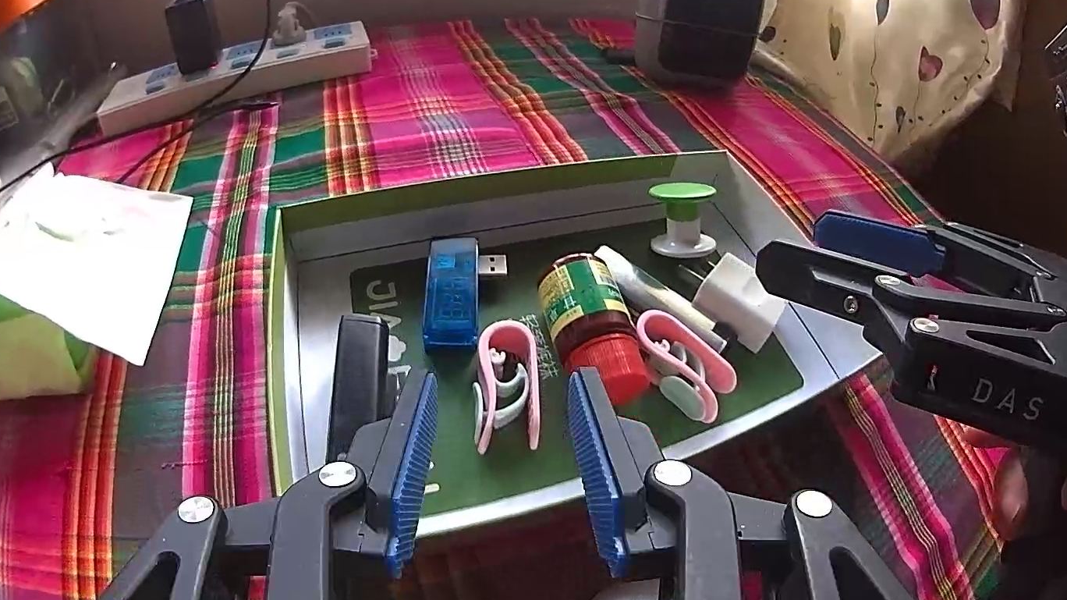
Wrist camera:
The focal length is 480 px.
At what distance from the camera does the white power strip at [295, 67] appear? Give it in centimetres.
35.1

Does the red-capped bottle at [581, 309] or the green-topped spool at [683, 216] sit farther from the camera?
green-topped spool

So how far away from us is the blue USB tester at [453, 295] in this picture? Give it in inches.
7.7

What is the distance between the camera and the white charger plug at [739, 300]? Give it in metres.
0.194

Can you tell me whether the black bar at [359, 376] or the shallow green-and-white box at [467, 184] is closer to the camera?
black bar

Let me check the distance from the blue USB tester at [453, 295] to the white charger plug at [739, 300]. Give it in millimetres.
125

